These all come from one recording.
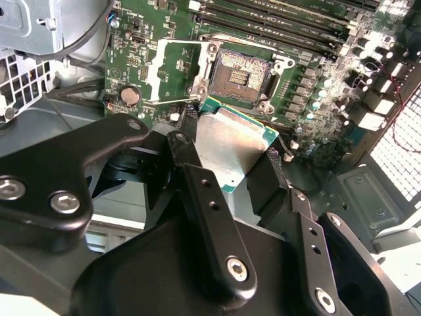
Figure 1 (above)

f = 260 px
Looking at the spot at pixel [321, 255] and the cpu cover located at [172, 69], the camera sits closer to the spot at pixel [321, 255].
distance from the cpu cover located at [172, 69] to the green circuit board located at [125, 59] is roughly 50 millimeters
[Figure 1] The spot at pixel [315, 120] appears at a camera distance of 309 millimeters.
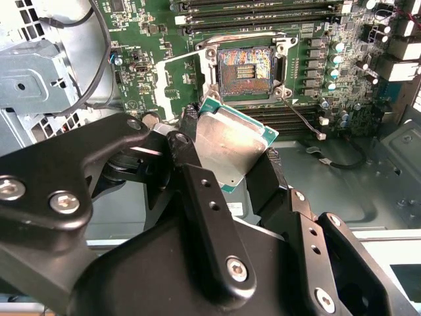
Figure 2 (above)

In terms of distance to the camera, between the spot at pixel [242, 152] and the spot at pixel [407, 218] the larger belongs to the spot at pixel [407, 218].
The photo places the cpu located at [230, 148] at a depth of 145 millimeters.
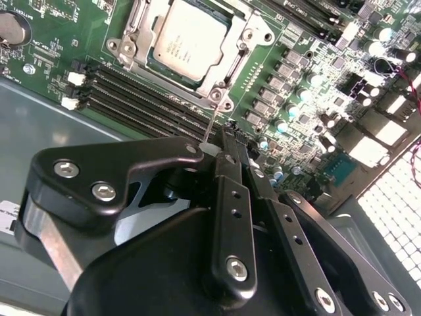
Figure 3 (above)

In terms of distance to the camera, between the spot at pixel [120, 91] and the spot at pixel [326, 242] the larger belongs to the spot at pixel [120, 91].
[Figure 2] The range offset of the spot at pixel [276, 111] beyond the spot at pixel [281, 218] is 195 millimeters.
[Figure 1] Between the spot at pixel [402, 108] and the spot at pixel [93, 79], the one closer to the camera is the spot at pixel [402, 108].
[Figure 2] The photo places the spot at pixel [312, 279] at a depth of 72 millimeters.
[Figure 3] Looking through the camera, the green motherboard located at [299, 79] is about 191 millimeters away.
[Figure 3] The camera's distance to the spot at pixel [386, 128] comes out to 177 millimeters.
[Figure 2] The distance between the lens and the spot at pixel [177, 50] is 268 millimeters.
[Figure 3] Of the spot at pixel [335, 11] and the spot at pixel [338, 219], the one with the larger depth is the spot at pixel [338, 219].
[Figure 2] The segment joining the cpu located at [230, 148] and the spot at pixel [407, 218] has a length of 182 millimeters.
